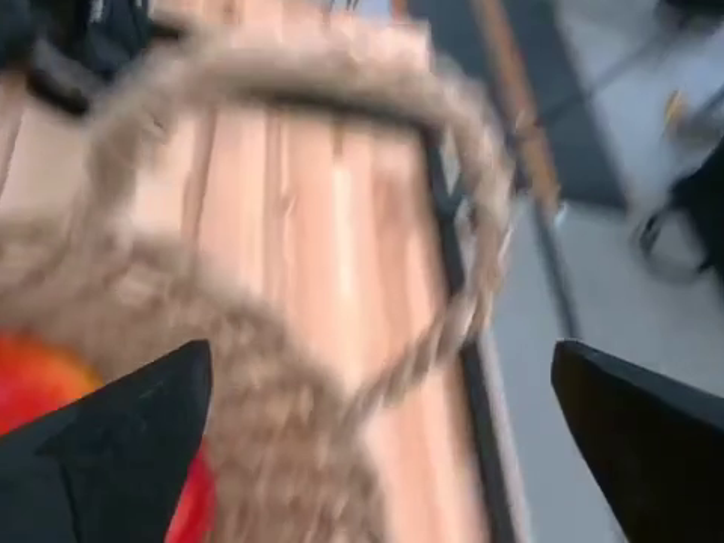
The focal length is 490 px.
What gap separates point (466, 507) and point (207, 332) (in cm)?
27.3

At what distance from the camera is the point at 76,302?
276 mm

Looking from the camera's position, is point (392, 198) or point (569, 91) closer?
point (392, 198)

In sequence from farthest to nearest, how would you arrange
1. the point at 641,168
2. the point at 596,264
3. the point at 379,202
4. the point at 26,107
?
1. the point at 641,168
2. the point at 596,264
3. the point at 379,202
4. the point at 26,107

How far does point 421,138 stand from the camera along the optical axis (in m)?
0.578

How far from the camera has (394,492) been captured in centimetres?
38.8

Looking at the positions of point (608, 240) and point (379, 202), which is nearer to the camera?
point (379, 202)

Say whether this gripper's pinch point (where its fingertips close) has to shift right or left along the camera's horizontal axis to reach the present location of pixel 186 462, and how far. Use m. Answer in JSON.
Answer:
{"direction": "left", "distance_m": 0.039}

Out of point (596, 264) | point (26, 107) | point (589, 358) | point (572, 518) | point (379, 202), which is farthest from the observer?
point (596, 264)

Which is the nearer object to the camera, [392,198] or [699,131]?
[392,198]

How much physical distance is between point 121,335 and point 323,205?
9.47 inches

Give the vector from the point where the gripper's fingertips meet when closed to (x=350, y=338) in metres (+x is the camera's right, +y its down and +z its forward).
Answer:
(-0.016, 0.040, 0.320)

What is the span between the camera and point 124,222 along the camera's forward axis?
39.2 centimetres

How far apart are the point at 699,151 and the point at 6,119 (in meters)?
3.164

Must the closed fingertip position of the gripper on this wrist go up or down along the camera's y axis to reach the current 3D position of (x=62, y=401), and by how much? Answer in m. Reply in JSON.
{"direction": "down", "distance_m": 0.054}

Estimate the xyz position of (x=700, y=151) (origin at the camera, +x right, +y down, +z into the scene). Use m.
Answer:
(1.824, -0.646, 2.690)

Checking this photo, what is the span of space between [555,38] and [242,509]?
9.663 feet

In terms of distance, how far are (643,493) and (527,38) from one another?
2.846m

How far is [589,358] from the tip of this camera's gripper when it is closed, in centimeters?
4.0

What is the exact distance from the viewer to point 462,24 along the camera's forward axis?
2341mm

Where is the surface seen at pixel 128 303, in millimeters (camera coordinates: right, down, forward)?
(-136, 19, 277)

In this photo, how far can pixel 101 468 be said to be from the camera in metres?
0.064

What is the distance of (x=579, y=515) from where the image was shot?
57.64 inches

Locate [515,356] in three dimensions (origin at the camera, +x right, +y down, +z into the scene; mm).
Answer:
(499, 280, 1616)

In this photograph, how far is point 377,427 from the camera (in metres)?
0.406

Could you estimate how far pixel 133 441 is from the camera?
0.071m

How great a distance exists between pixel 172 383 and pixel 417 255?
42.8cm
